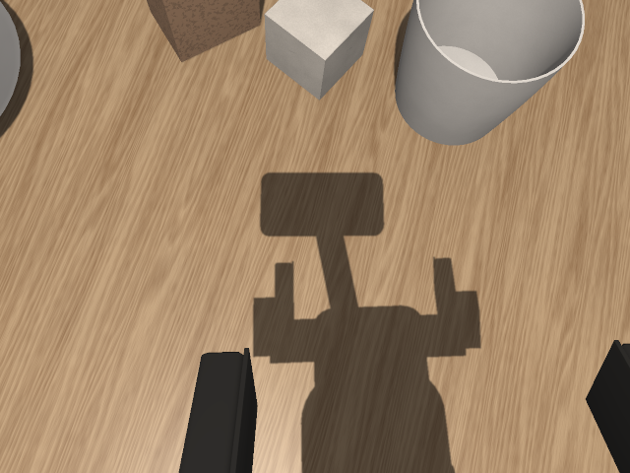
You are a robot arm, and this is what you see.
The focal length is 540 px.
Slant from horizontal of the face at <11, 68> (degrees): 30
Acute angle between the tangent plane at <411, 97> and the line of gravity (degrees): 6
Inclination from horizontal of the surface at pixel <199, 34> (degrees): 90
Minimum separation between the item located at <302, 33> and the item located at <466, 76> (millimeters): 23
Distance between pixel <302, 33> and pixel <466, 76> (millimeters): 104
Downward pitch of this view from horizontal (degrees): 74
